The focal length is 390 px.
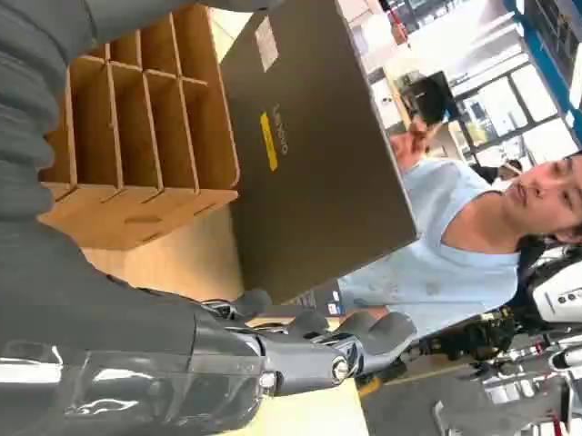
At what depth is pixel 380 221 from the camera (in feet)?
1.050

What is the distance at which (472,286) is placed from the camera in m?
0.823

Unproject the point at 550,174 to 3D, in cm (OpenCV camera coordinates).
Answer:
(48.9, -8.2, 70.7)

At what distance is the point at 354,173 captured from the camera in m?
0.347

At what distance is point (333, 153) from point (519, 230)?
57.9 cm

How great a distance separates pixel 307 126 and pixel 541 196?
552mm

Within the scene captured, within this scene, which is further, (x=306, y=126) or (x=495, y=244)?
(x=495, y=244)

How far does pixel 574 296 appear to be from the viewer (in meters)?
1.656

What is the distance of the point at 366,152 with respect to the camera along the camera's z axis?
336mm

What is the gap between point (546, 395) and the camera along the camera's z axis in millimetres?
2859

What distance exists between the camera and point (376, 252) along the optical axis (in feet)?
1.055

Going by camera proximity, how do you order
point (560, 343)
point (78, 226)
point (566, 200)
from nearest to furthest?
point (78, 226)
point (566, 200)
point (560, 343)

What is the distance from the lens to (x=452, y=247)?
2.751 feet

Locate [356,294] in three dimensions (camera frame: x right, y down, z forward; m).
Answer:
(0.157, 0.185, 0.938)

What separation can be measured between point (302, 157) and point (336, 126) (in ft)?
0.176

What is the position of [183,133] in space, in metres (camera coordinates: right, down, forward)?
(-0.082, -0.064, 0.307)

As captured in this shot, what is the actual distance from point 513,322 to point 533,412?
1.681 metres

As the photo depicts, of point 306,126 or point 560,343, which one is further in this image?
point 560,343

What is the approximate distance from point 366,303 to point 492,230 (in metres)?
0.327

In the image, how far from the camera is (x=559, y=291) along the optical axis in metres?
1.688

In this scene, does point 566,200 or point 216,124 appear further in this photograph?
point 566,200

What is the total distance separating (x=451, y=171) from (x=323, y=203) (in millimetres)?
603

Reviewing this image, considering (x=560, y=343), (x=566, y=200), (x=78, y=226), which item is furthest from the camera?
(x=560, y=343)
